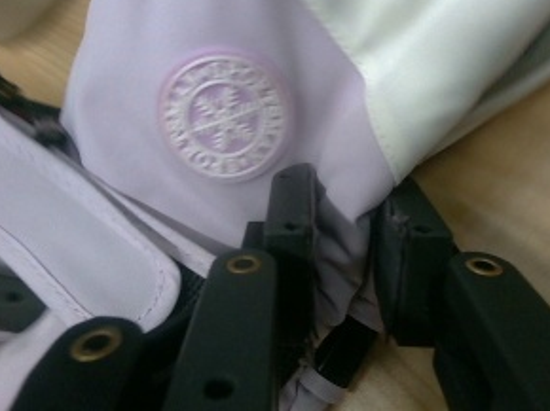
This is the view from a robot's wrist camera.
(1) Jaw opening for the round embossed logo at (x=222, y=103)?
Solution: I'd put it at 3 cm.
(2) Report the depth value at the round embossed logo at (x=222, y=103).
Solution: It's about 9 cm away.
